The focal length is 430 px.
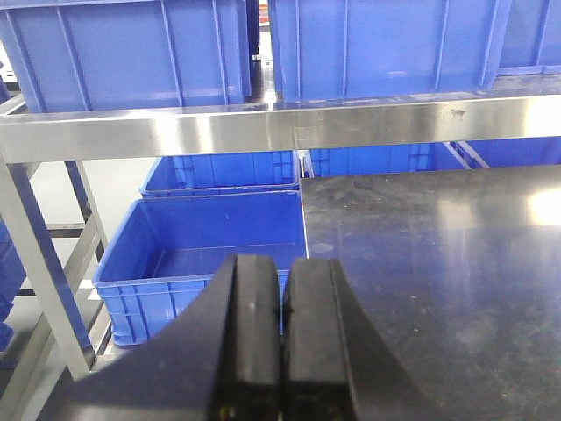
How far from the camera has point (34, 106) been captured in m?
0.626

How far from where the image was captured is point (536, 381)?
12.74 inches

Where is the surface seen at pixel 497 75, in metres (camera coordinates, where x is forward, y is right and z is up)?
(0.714, 0.371, 0.188)

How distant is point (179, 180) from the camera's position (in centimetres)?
147.2

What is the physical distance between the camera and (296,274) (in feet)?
0.338

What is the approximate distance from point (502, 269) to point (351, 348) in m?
0.415

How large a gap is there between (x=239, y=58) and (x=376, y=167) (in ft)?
2.904

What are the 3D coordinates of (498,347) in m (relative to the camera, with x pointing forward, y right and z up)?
(0.352, 0.184, -0.127)

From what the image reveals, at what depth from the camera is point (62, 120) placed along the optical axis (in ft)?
1.938

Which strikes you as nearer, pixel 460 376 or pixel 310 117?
pixel 460 376

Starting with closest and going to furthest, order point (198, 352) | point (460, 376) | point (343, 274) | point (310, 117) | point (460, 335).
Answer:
point (198, 352), point (343, 274), point (460, 376), point (460, 335), point (310, 117)

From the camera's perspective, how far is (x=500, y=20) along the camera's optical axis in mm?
592

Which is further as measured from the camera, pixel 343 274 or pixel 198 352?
pixel 343 274

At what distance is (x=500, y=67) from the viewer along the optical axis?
718mm

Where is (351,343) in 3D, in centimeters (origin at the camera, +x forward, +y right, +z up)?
(8.1, 1.5, -2.8)

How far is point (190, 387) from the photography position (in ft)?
0.203

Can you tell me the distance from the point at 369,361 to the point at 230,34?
568 millimetres

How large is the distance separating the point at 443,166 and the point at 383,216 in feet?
2.801

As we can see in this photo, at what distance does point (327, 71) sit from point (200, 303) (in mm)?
572

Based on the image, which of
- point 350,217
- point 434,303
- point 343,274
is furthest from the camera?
point 350,217

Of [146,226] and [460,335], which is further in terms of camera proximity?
[146,226]

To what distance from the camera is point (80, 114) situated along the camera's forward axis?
0.613m

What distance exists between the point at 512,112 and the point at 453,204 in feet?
0.519
